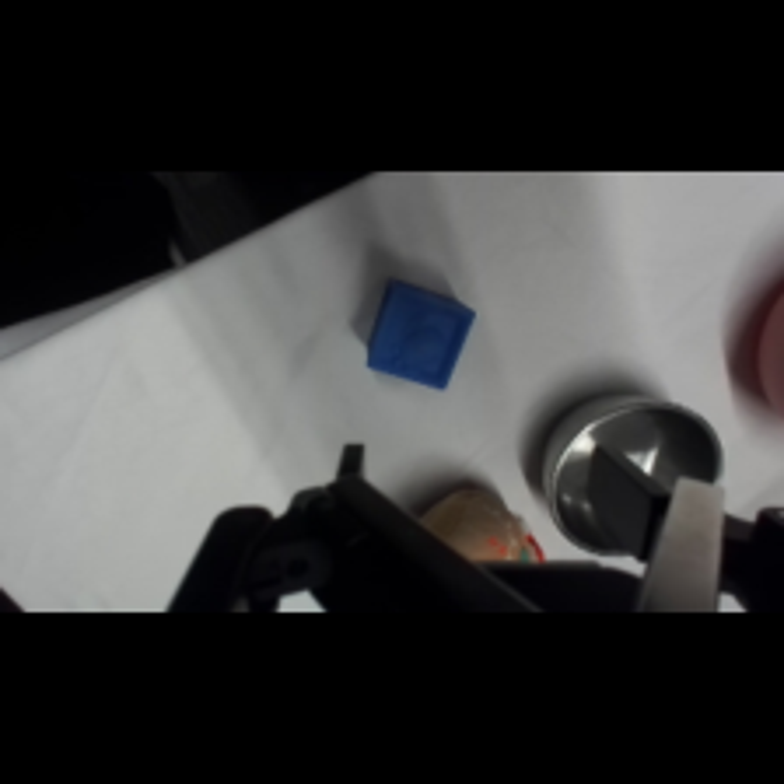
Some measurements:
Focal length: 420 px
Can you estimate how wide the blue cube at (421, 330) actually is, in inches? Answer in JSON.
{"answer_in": 2.3}

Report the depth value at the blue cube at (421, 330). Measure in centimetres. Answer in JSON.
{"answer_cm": 27.1}

